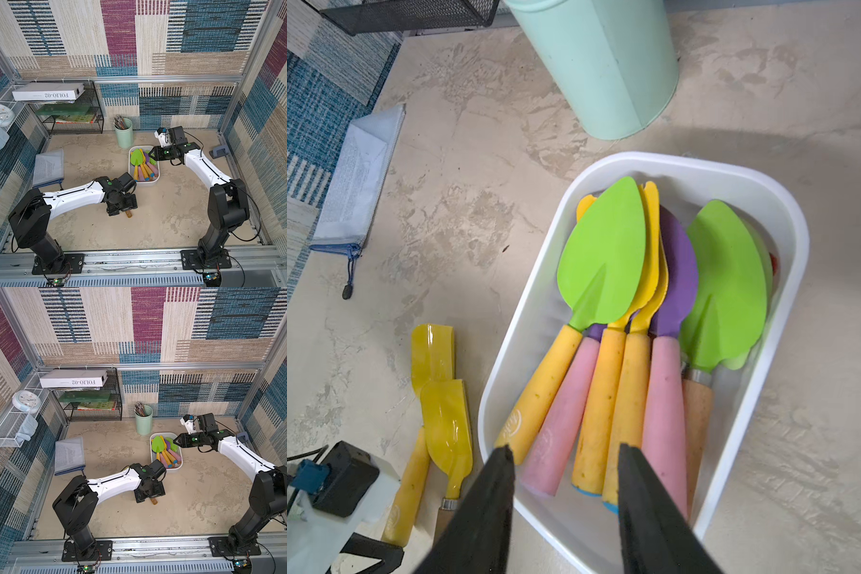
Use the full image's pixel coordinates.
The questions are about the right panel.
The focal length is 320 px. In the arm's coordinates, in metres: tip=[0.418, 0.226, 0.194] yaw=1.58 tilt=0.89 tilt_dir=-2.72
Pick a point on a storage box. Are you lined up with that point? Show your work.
Storage box: at (795, 248)
Spot straight below the gripper: (646, 438)
Error right in the image ~ 0.088 m
Error up in the image ~ 0.092 m
Image right, in the arm's axes = (cos(yaw), sin(yaw)) = (cos(1.58), sin(1.58)) = (-0.009, 1.000)
Image up, in the arm's axes = (-sin(yaw), cos(yaw)) = (-1.000, -0.009)
Move = error right * image right + error up * image up = 0.088 * (-0.009, 1.000) + 0.092 * (-1.000, -0.009) = (-0.093, 0.087) m
Goal = tip + move = (0.418, 0.226) + (-0.093, 0.087) = (0.325, 0.313) m
Length of the move = sqrt((-0.093)**2 + 0.087**2) = 0.127 m
Lined up (within 0.02 m)? 0.127 >= 0.02, so no
